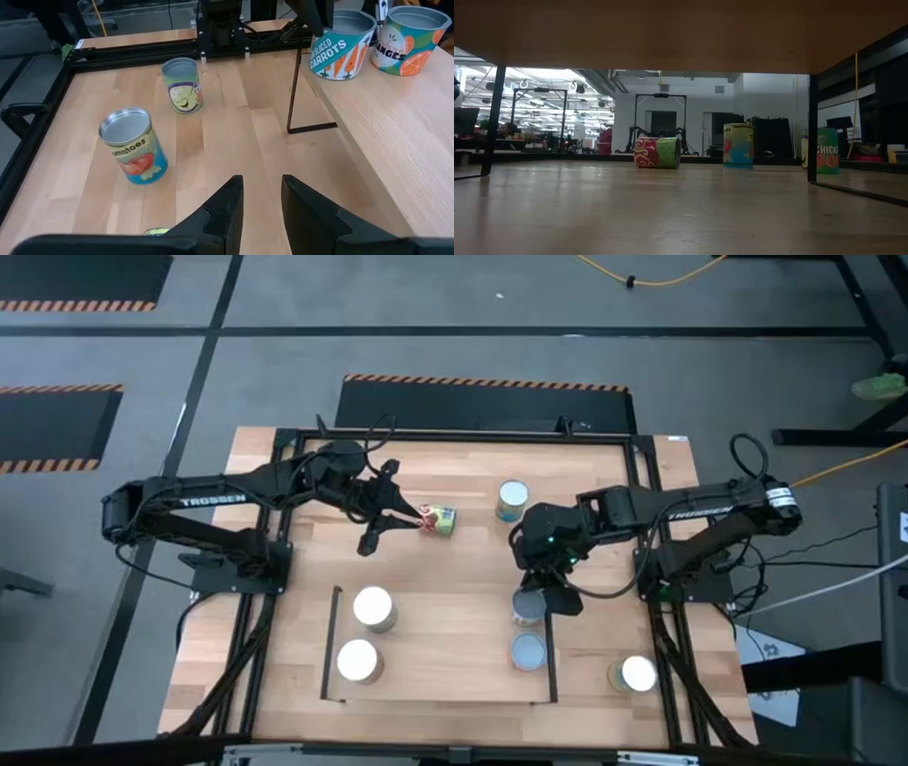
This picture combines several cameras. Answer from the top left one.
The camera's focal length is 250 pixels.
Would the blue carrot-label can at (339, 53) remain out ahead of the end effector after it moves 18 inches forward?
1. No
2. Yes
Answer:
1
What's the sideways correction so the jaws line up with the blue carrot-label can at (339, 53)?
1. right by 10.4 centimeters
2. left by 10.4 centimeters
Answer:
1
